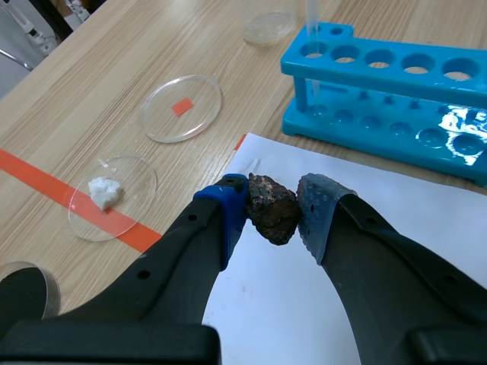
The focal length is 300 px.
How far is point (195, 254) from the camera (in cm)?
9.2
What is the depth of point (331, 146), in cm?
24.8
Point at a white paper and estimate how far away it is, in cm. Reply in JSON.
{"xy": [411, 205], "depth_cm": 20.4}
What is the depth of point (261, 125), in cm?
27.8
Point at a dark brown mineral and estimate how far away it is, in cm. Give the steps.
Position in the image: (273, 209)
Endpoints: (249, 196), (296, 226)
Apparent size = sqrt((296 - 249)**2 + (226 - 196)**2) = 56 px
Actual size ~ 2.6 cm
Depth = focal length * actual size / apparent size = 300 * 2.6 / 56 = 13.9 cm
